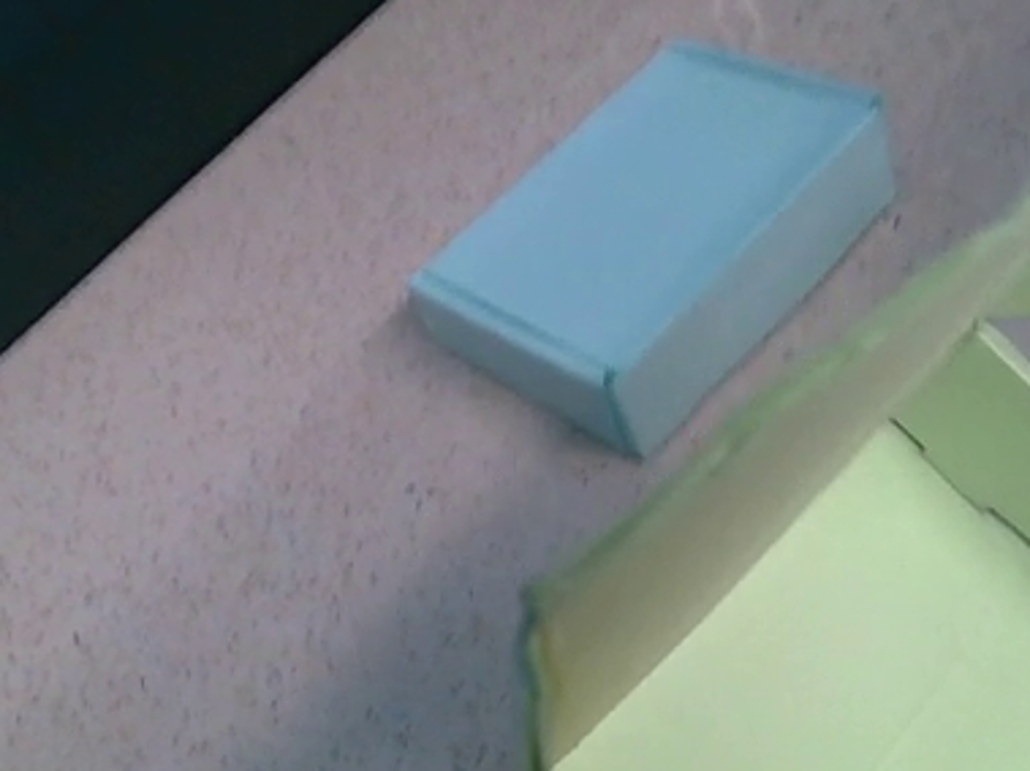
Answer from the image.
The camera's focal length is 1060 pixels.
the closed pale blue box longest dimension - 16 cm
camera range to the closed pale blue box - 37 cm
